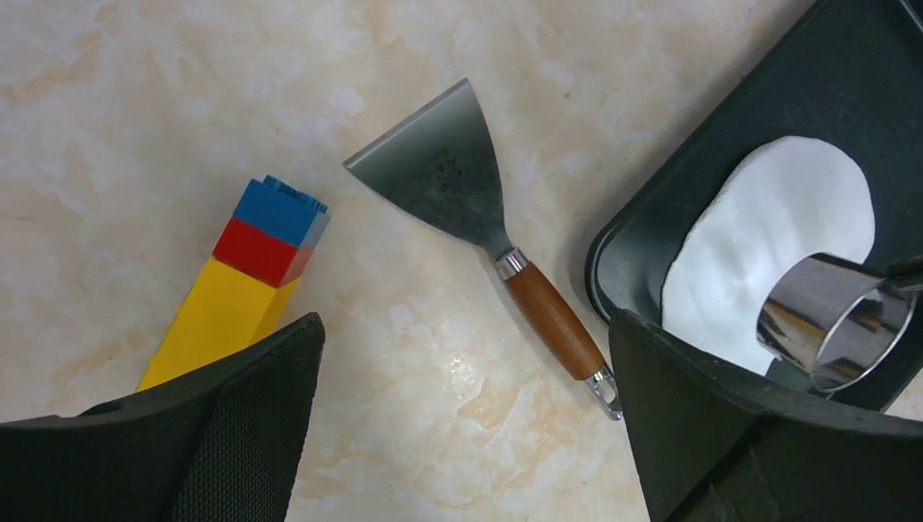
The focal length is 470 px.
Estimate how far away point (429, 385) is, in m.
0.289
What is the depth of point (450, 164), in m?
0.281
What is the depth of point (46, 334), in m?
0.249
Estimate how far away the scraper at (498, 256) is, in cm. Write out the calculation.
True size ≈ 22.2 cm
Edge pixels: (404, 120), (611, 419)
Size in the image = √((611 - 404)² + (419 - 120)²) = 364 px
Distance = focal length × true size / size in the image = 470 × 22.2 / 364 = 28.7 cm
